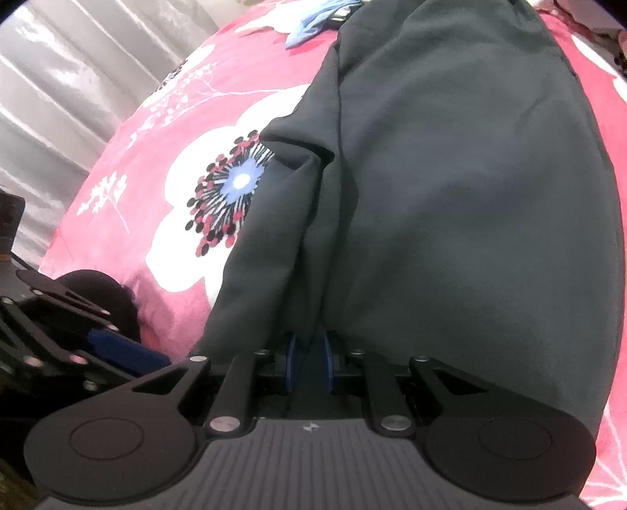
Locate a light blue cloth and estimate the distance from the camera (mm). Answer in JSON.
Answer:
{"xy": [309, 23], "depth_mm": 312}

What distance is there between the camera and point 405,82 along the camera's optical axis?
18.3 centimetres

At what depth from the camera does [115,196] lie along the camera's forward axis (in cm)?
33.9

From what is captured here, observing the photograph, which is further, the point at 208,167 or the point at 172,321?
the point at 208,167

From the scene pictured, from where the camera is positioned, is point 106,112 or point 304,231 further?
point 106,112

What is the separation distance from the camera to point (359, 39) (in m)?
0.215

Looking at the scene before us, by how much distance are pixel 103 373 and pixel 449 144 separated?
0.753 ft

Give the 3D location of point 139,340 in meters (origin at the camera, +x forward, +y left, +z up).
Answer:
(0.230, 0.159, -0.066)

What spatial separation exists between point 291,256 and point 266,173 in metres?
0.071

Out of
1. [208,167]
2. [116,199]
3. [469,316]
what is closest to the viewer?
[469,316]

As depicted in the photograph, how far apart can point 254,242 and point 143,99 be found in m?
1.405

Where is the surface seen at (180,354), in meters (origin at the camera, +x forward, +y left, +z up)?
(0.202, 0.102, -0.066)

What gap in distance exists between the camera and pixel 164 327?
219 mm

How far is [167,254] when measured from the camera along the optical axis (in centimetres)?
24.6

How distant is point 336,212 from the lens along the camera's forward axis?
0.524 feet

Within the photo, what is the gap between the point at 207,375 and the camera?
0.263ft

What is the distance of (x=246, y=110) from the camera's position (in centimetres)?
28.0

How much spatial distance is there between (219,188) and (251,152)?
0.142ft
